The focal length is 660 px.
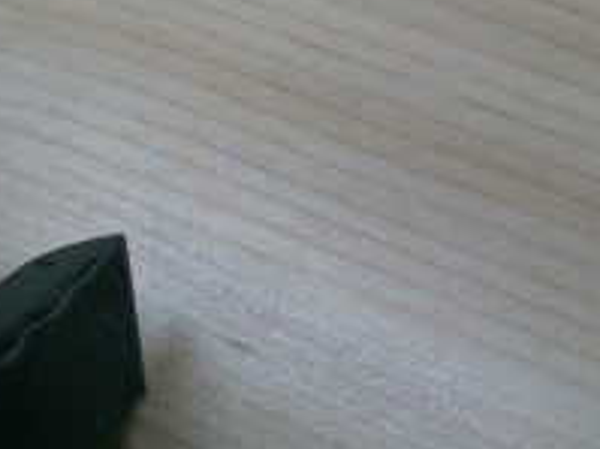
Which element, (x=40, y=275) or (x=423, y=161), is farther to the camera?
(x=423, y=161)

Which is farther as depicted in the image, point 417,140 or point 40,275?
point 417,140

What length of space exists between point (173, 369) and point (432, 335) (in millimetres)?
38

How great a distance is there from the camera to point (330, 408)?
9.4cm

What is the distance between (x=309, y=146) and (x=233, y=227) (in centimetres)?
1.9

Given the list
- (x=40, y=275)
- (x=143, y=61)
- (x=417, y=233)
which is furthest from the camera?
(x=143, y=61)

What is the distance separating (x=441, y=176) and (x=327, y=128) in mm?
22

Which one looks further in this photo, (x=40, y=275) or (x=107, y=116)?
(x=107, y=116)

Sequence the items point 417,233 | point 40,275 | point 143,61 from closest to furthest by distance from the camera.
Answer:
point 40,275 → point 417,233 → point 143,61

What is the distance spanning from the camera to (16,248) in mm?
112

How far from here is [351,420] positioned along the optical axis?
92mm

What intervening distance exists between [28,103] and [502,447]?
3.93 inches

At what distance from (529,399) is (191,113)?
75 millimetres

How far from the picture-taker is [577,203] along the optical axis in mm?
102

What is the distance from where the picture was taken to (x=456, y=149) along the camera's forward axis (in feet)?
0.359

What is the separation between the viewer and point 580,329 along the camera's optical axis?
0.093 metres

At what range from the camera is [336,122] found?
4.53 inches

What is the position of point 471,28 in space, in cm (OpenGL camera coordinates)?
(3.3, 3.7, -12.1)

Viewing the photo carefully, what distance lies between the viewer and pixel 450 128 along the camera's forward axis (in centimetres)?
11.1

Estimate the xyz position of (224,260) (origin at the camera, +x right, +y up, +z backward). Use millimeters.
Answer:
(-11, -6, -106)

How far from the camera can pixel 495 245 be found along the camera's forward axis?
10.1 centimetres

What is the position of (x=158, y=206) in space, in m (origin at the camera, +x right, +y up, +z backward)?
(-0.023, 0.003, -0.112)

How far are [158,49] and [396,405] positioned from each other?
0.079 metres
